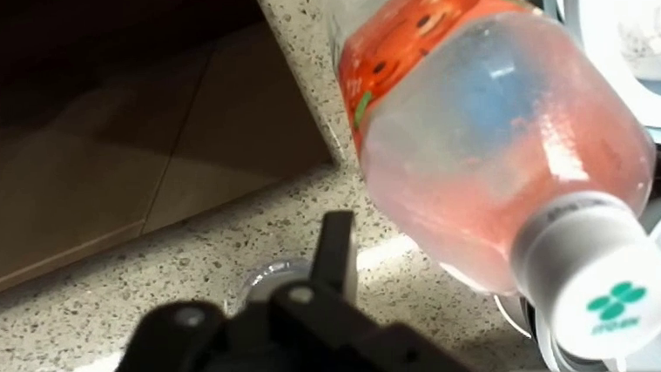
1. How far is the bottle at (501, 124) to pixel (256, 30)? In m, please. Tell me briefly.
Roughly 0.986 meters in a straight line.
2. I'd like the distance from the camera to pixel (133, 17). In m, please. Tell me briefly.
Approximately 1.228 meters.
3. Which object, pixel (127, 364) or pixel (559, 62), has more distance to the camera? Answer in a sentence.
I think pixel (559, 62).
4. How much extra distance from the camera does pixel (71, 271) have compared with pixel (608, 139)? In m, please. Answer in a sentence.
That's about 0.328 meters.
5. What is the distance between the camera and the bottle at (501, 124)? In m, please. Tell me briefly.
Estimated at 0.159 meters.
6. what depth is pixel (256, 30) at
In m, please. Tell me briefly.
Close to 1.099 meters.
